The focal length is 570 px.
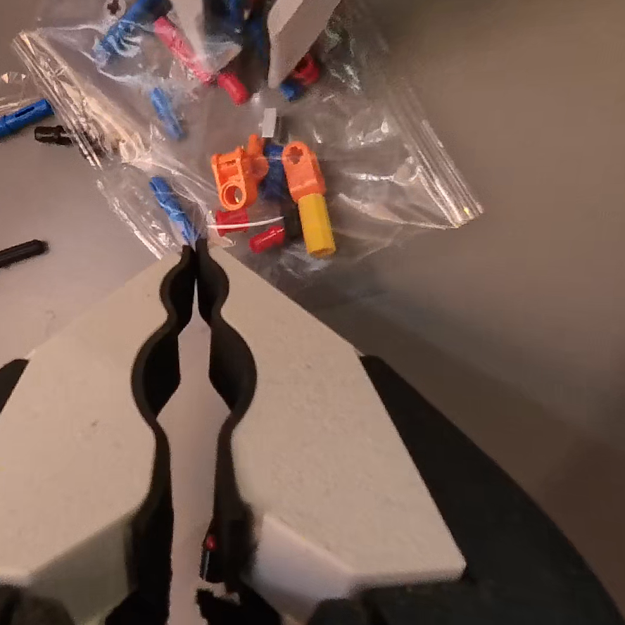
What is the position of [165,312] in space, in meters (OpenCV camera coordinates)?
(-0.028, 0.000, 0.103)

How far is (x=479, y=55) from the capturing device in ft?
0.54

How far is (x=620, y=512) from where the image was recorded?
161mm

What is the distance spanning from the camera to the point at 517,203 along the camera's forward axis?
16.3 centimetres

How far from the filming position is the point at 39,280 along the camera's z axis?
0.17 meters

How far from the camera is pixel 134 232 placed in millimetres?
165

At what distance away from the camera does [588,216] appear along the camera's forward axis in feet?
0.53

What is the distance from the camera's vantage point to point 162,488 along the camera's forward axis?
7.1 centimetres

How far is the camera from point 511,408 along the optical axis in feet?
0.53

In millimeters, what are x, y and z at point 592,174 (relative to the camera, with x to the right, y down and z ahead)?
(68, -35, 162)

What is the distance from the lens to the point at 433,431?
0.09 meters

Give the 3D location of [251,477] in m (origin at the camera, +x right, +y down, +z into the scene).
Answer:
(-0.009, 0.022, 0.074)
